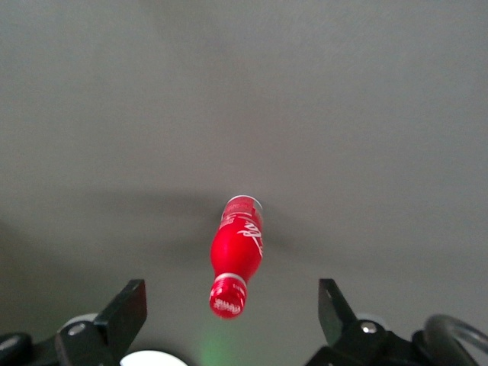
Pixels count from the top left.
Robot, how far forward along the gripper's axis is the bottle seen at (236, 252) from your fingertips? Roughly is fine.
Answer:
The bottle seen at (236, 252): 8 centimetres.
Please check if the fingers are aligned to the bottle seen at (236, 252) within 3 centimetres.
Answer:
Yep
